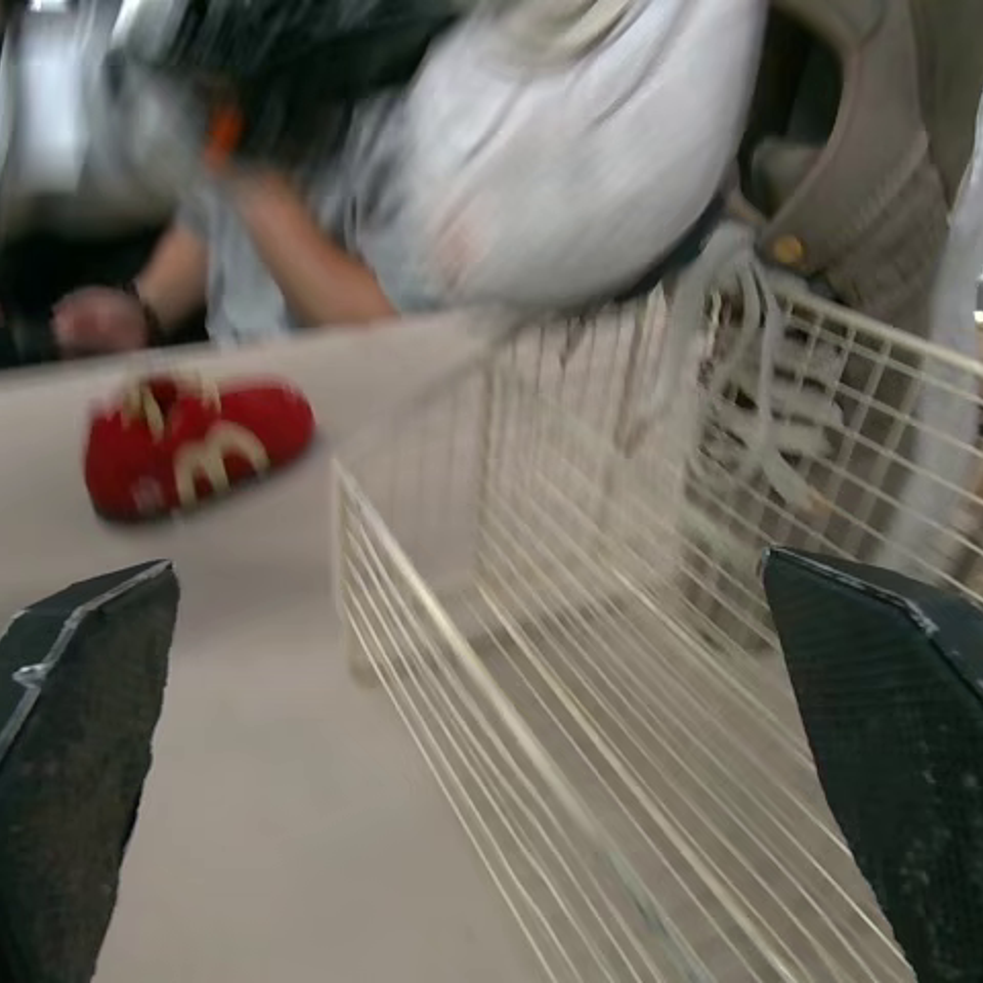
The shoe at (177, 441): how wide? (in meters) I'd estimate 0.074 m.
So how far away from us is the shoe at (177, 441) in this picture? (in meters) I'd estimate 0.442 m.
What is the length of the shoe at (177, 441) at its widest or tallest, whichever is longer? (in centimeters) I'd put the shoe at (177, 441) at 13.4 cm.
